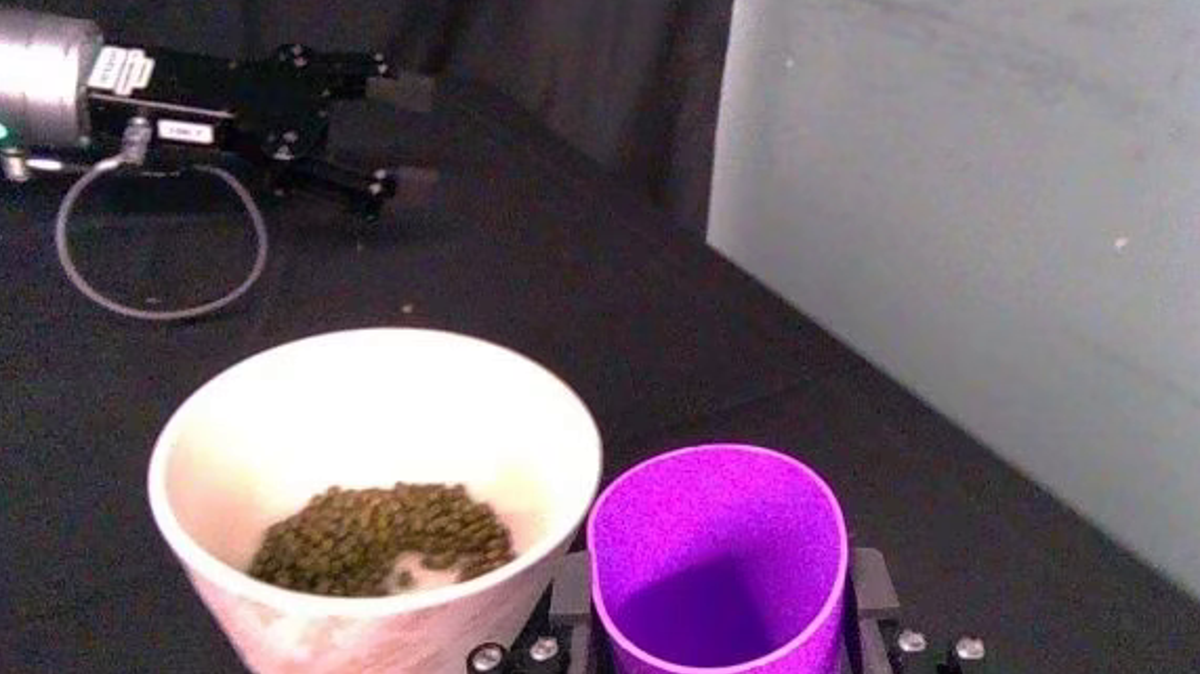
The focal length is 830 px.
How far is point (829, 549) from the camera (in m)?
0.160
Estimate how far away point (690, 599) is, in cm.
17.7
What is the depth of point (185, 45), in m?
0.763
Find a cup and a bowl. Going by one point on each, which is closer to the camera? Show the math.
Cup: at (717, 540), depth ≈ 17.4 cm
Bowl: at (373, 406), depth ≈ 31.6 cm
Compare the depths: 17.4 < 31.6
Closer to the camera: cup
